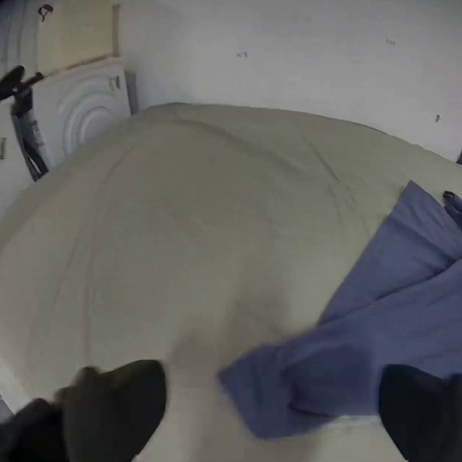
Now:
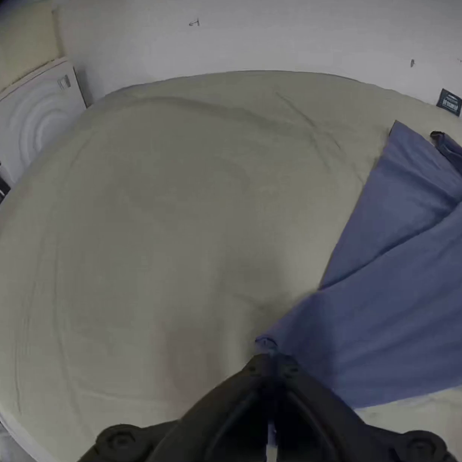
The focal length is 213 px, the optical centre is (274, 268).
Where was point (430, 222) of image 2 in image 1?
[425, 277]
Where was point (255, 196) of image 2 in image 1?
[274, 237]
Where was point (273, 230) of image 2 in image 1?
[285, 268]
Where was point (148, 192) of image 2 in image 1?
[181, 215]
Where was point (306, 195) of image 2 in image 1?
[317, 242]
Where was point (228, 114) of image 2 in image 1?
[259, 154]
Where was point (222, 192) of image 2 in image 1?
[246, 228]
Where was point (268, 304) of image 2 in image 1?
[271, 330]
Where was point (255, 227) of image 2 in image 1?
[270, 264]
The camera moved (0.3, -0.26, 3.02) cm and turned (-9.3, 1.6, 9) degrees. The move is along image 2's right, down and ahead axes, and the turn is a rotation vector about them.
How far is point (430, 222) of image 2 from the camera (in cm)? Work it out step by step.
Same point in image 1: (425, 277)
Lens distortion: too large to triangulate
Depth by eye ≈ 19.0 cm
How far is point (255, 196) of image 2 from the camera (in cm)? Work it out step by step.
Same point in image 1: (274, 237)
Lens distortion: small
With the camera's turn undone = (274, 237) rotated by (9.3, -1.6, -9) degrees = (260, 202)
Shift in y = 202 − 196 = 6 px, too small to triangulate
Depth by eye ≈ 19.2 cm
